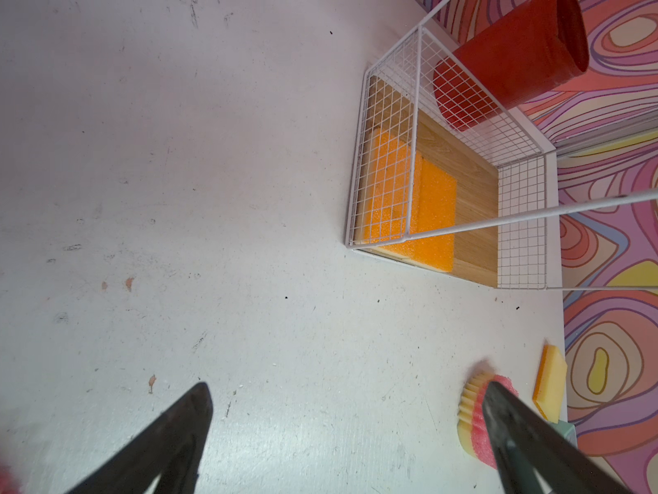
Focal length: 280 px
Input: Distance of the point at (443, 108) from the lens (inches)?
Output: Maybe 15.3 in.
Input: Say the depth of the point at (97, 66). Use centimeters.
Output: 19.0 cm, roughly.
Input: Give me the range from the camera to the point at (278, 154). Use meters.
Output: The depth is 0.254 m.
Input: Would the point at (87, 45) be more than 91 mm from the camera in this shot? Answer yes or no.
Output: yes
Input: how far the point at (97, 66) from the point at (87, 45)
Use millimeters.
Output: 13 mm
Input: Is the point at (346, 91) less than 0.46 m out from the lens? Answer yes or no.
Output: yes
